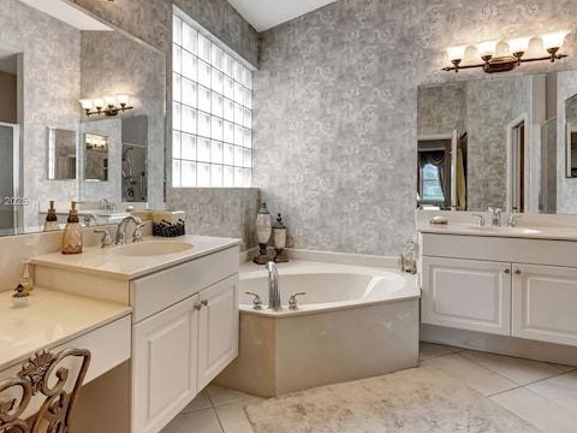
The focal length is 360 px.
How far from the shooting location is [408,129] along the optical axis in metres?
3.00

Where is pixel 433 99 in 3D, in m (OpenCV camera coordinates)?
(1.14, -0.94, 2.92)

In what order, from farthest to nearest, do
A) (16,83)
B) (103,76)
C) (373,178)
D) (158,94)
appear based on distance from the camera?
(373,178) → (158,94) → (103,76) → (16,83)

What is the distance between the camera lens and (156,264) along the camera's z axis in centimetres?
134

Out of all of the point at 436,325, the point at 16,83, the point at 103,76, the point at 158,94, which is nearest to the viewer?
the point at 16,83

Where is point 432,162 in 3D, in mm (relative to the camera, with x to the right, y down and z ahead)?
(1140, -436, 2970)

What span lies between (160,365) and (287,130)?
2.51m

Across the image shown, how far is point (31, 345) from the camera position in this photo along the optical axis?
0.85 meters

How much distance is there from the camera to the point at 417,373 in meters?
2.33

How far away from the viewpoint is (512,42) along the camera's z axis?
2.66 meters

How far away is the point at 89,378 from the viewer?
3.41ft

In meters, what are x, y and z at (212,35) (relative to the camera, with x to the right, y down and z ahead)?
(-0.60, -1.41, 2.69)

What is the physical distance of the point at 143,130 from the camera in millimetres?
2061

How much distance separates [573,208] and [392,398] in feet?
6.05

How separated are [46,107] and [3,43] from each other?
0.27 metres

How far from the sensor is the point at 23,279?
1262 millimetres

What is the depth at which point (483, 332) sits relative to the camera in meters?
2.50

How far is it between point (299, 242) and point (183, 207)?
1.31 m

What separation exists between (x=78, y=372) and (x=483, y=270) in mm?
2304

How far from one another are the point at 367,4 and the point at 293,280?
2414 mm

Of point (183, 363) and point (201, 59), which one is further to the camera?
point (201, 59)

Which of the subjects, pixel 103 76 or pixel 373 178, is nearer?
pixel 103 76

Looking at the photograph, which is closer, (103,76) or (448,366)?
(103,76)
